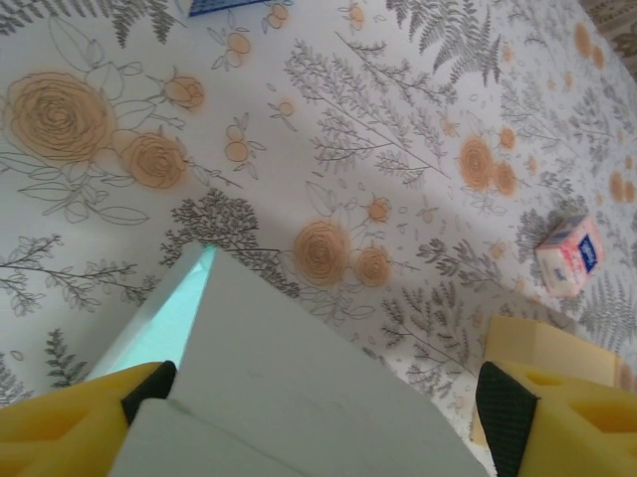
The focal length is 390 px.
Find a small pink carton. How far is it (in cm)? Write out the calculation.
Position in the image: (569, 255)
Endpoints: (549, 235), (589, 274)
Size in the image = √((589 - 549)² + (274 - 235)²) = 56 px
Real size ≈ 5.2 cm
Depth = focal length × real size / size in the image = 390 × 5.2 / 56 = 36.2 cm
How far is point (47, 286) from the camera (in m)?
0.162
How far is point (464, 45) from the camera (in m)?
0.325
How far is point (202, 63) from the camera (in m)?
0.203
